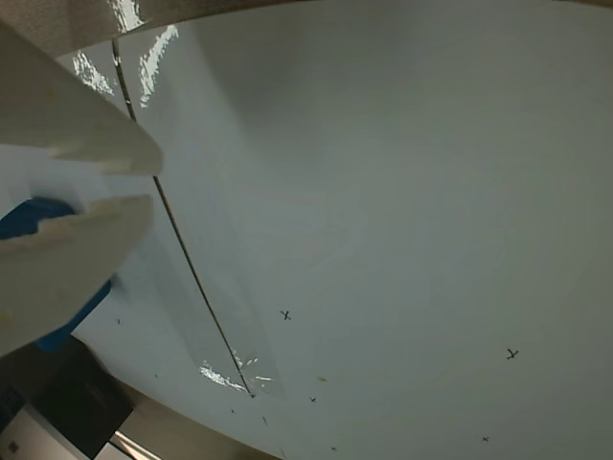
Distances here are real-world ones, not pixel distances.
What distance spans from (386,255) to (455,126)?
60 millimetres

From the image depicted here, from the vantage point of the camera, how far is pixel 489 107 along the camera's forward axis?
0.250 feet

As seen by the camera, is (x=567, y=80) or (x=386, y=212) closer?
(x=567, y=80)

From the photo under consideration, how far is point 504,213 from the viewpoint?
87mm

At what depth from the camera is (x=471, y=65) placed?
74mm

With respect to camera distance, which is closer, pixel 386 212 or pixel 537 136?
pixel 537 136

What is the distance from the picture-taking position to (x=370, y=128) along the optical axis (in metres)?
0.094

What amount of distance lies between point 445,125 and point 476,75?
1.6 centimetres

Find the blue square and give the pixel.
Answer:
[34, 213]

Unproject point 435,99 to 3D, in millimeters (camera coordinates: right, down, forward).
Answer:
(47, -45, 81)

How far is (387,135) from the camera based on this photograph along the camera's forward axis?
0.302ft

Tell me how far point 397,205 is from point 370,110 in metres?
0.040

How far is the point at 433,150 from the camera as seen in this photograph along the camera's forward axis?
3.47 inches

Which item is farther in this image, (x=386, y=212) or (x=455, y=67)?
(x=386, y=212)

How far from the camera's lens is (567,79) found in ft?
0.215

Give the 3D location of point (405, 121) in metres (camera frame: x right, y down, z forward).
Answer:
(0.039, -0.040, 0.088)

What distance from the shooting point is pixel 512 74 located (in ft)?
0.231
